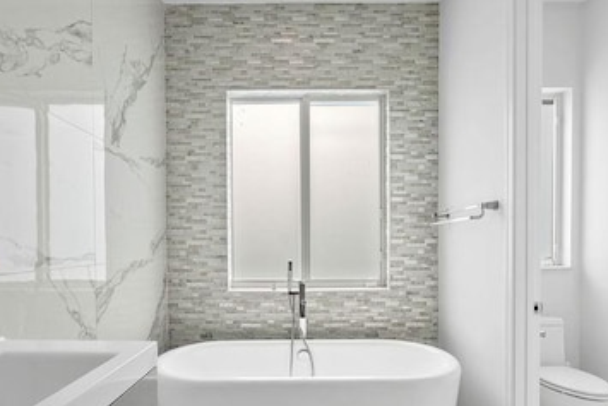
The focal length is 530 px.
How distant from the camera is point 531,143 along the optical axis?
235 centimetres

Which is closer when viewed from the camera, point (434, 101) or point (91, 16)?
point (91, 16)

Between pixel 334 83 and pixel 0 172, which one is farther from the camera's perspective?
pixel 334 83

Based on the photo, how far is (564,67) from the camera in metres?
3.56

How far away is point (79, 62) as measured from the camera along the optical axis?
2.22 meters

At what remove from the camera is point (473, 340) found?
9.08ft

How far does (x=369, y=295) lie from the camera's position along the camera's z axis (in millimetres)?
3351

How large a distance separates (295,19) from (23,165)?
84.9 inches

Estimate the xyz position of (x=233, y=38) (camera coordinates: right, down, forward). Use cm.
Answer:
(-45, -103, 346)

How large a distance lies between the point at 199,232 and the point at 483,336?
182 cm

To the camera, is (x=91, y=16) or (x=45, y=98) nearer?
(x=45, y=98)

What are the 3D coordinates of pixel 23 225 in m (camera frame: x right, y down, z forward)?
(-0.94, 0.08, 1.76)

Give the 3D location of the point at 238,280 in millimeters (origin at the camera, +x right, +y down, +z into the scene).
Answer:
(-437, 524, 3513)

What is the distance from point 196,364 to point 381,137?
73.6 inches

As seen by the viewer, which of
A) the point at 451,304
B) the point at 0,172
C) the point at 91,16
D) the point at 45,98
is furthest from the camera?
the point at 451,304

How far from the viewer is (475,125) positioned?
280 cm

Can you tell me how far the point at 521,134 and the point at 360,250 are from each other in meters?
1.47

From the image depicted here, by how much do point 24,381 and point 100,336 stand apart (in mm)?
975

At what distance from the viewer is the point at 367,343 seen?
311 centimetres

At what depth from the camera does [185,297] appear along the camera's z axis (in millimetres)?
3338

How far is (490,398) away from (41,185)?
222 cm

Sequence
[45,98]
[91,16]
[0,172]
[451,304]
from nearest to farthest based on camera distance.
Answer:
[0,172]
[45,98]
[91,16]
[451,304]

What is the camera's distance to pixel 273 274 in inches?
139
